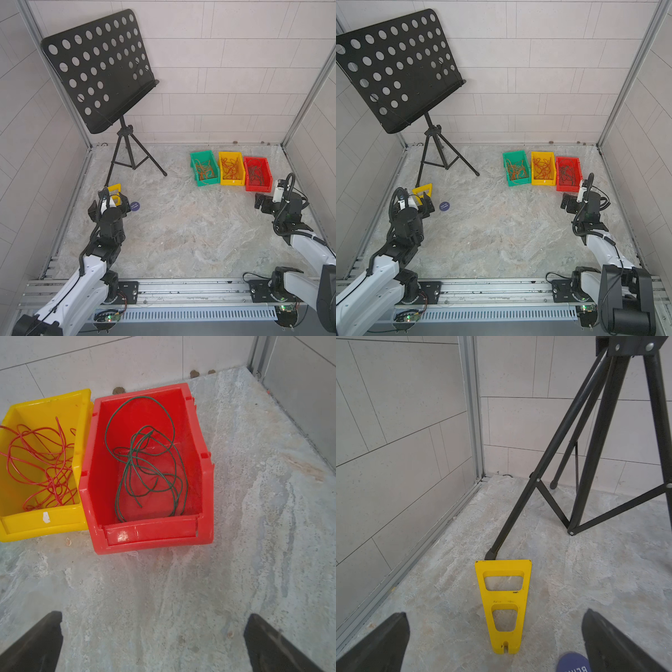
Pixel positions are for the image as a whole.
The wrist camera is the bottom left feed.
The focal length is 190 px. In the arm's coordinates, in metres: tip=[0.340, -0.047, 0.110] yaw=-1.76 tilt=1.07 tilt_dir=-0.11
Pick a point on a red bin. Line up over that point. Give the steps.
Red bin: at (152, 534)
Spot straight below the gripper: (167, 636)
Offset right in the picture ≈ -0.009 m
Offset up in the picture ≈ 0.081 m
Picture right, in the arm's axes = (cos(yaw), sin(yaw)) = (cos(-1.76), sin(-1.76)) = (-0.188, -0.982)
Picture up, in the arm's axes = (-sin(yaw), cos(yaw)) = (0.982, -0.188)
Move = offset right × picture right + offset up × picture up = -0.009 × (-0.188, -0.982) + 0.081 × (0.982, -0.188) = (0.081, -0.006) m
New position = tip + move = (0.340, -0.047) + (0.081, -0.006) = (0.421, -0.053) m
Length of the move = √(0.081² + (-0.006)²) = 0.081 m
Lined up before moving (within 0.02 m)? 0.081 ≥ 0.02, so no
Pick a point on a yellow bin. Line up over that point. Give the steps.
Yellow bin: at (41, 524)
Spot straight below the gripper: (167, 636)
Offset right in the picture ≈ -0.138 m
Offset up in the picture ≈ 0.101 m
Picture right, in the arm's axes = (cos(yaw), sin(yaw)) = (cos(-1.76), sin(-1.76)) = (-0.188, -0.982)
Picture up, in the arm's axes = (-sin(yaw), cos(yaw)) = (0.982, -0.188)
Move = offset right × picture right + offset up × picture up = -0.138 × (-0.188, -0.982) + 0.101 × (0.982, -0.188) = (0.125, 0.117) m
New position = tip + move = (0.340, -0.047) + (0.125, 0.117) = (0.465, 0.070) m
Length of the move = √(0.125² + 0.117²) = 0.171 m
Lined up before moving (within 0.02 m)? 0.171 ≥ 0.02, so no
